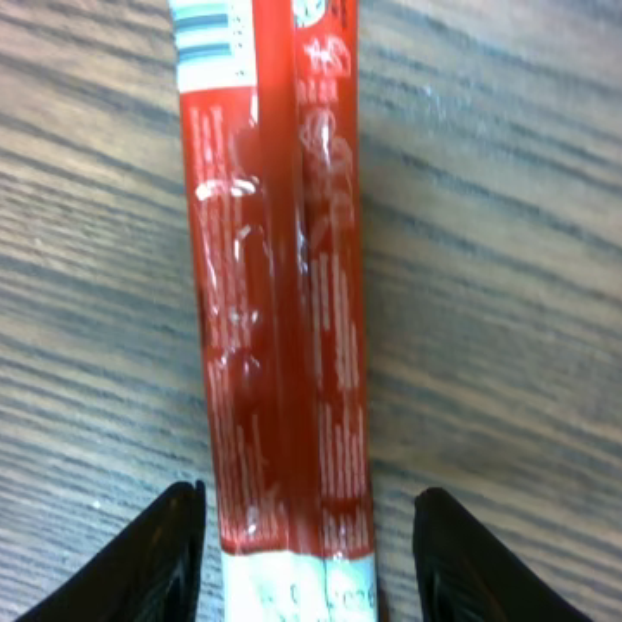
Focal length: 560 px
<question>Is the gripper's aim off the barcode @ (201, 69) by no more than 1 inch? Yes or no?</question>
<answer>no</answer>
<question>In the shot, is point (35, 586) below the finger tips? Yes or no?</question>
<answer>yes</answer>
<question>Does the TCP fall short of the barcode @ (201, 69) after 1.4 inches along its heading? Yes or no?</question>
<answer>no</answer>
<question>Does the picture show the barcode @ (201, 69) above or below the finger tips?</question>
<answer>above</answer>
